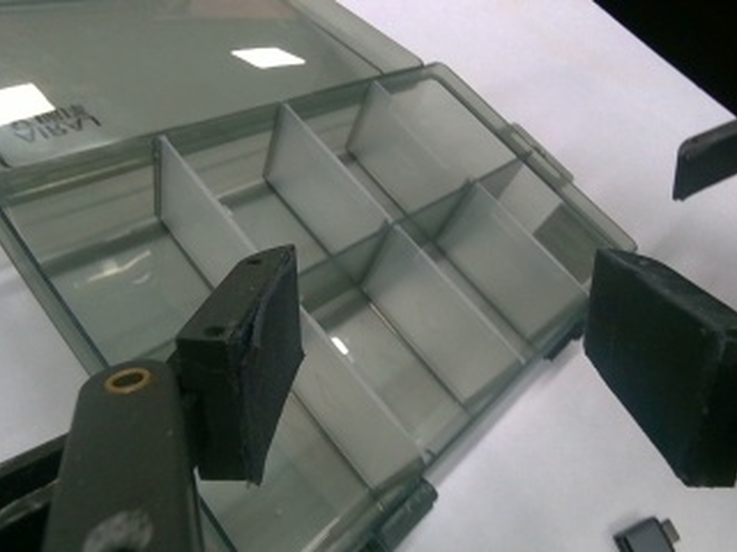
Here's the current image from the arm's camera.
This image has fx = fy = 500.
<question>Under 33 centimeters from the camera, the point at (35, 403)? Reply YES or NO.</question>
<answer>YES.</answer>
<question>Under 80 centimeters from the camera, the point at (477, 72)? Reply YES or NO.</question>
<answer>YES.</answer>
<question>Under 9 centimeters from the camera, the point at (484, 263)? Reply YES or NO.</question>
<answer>NO.</answer>
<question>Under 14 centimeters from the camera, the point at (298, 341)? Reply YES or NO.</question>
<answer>YES.</answer>
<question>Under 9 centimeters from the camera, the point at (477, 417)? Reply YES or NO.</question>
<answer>NO.</answer>
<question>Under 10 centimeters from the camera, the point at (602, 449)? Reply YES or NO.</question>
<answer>NO.</answer>
